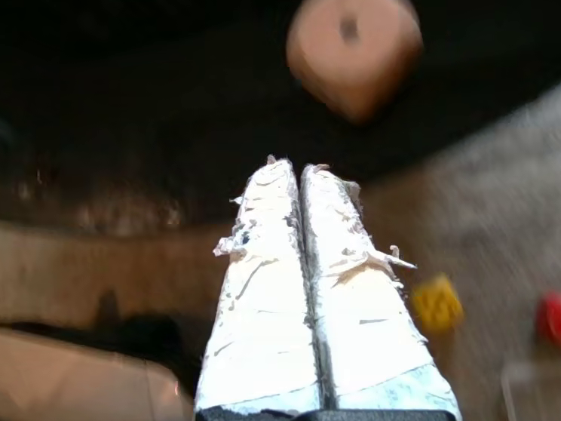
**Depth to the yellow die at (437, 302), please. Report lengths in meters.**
Estimated at 0.655 m.

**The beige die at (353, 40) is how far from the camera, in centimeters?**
Depth: 23.6 cm.

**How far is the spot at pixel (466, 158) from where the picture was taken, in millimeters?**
Maybe 698 mm.

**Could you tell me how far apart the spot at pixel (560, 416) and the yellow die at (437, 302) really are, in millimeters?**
The distance is about 203 mm.

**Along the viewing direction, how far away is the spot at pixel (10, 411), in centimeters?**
Roughly 50.6 cm from the viewpoint.

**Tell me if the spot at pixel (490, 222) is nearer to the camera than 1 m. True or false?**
true

